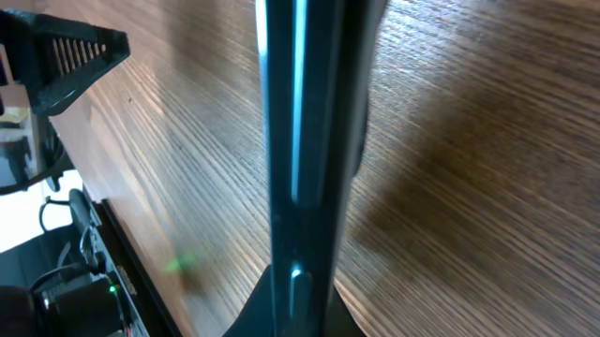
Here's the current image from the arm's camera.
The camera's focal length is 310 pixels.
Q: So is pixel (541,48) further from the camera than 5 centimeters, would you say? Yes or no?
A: Yes
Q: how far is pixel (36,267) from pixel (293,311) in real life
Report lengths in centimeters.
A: approx 278.6 centimeters
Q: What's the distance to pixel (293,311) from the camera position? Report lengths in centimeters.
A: 6.1 centimeters, roughly.
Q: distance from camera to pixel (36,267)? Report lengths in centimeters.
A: Looks like 208.0 centimeters.
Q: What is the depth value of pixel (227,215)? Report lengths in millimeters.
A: Somewhere near 213 millimeters.
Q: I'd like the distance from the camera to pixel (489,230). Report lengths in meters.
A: 0.101 meters, roughly.
